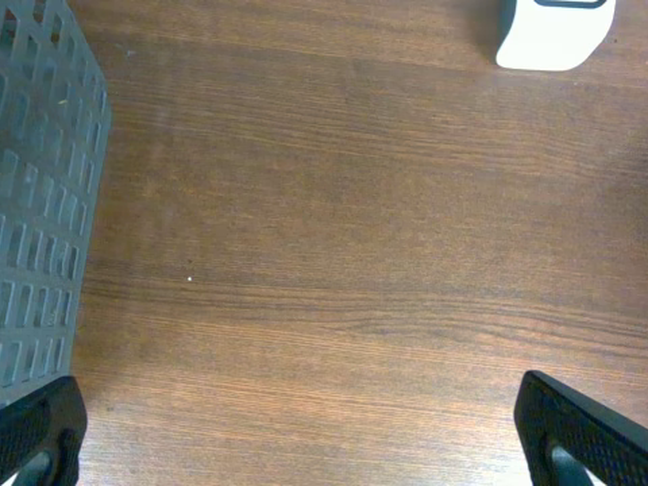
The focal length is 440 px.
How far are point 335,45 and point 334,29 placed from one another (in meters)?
0.019

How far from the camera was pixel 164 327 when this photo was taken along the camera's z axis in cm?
39.0

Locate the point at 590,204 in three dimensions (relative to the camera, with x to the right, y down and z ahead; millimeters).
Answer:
(263, -38, 443)

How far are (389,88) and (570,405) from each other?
1.372 ft

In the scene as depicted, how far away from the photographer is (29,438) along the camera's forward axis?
0.074 metres

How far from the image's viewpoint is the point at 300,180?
0.427 metres

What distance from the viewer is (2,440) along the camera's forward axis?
0.222ft

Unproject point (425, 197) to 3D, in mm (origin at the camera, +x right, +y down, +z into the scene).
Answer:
(99, -44, 432)

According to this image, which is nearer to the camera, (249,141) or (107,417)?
(107,417)

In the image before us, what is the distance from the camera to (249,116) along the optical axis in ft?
1.429

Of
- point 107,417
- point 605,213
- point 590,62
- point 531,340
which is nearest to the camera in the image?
point 107,417

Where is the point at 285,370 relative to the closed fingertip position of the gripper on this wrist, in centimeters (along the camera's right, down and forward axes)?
(-2.9, 8.0, 29.6)

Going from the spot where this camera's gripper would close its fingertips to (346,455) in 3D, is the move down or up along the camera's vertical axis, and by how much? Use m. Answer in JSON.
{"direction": "down", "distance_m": 0.151}

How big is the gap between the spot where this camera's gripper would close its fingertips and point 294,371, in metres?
0.308

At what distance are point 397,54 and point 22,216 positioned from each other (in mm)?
376

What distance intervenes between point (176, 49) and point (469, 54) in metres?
0.306

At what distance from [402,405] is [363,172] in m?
0.220

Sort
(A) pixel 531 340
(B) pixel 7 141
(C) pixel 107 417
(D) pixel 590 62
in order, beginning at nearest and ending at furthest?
(B) pixel 7 141 < (C) pixel 107 417 < (A) pixel 531 340 < (D) pixel 590 62

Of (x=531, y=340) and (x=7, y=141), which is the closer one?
(x=7, y=141)

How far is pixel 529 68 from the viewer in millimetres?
464

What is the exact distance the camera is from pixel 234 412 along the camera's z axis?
381 millimetres

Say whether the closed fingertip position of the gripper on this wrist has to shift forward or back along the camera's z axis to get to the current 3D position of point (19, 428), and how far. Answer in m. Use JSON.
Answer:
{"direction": "back", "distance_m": 0.023}

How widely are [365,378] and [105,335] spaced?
0.237 m

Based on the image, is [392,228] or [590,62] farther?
[590,62]

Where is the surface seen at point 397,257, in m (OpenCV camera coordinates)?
(0.069, 0.013, 0.418)

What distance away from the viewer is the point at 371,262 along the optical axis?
41.6 centimetres

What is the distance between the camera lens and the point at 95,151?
15.32 inches
